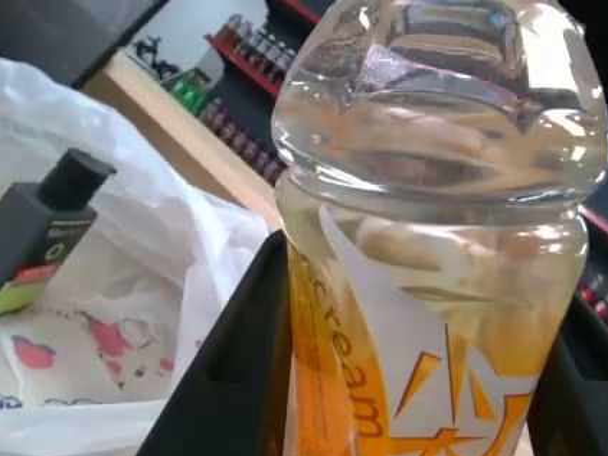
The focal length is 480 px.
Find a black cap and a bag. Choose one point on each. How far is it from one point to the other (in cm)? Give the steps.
Black cap: pixel (68, 188), depth ≈ 30.0 cm
Bag: pixel (42, 383), depth ≈ 30.2 cm
Gap in the image plane ≈ 12.5 cm
Depth gap = 30.2 - 30.0 = 0.2 cm
Straight-line distance = sqrt(gap in the image plane^2 + depth gap^2) = sqrt(12.5^2 + 0.2^2) = 12.5 cm
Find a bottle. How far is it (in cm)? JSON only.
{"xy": [39, 221], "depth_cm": 29.0}
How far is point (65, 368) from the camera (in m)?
0.326
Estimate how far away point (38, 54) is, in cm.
49.0
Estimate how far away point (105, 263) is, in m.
0.401
